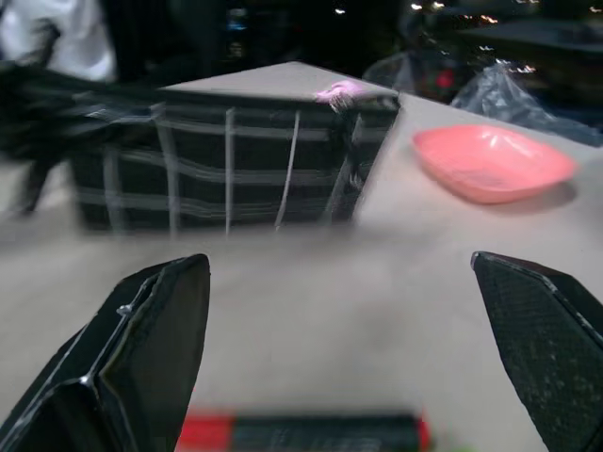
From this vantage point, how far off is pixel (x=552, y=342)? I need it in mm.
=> 69 millimeters.
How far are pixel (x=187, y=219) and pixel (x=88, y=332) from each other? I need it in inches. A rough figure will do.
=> 9 inches.
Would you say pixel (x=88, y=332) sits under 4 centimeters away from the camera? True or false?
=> False.
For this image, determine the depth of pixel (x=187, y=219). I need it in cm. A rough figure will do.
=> 28 centimeters.
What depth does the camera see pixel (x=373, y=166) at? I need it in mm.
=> 276 millimeters.
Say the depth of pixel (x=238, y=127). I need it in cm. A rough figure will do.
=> 23 centimeters.
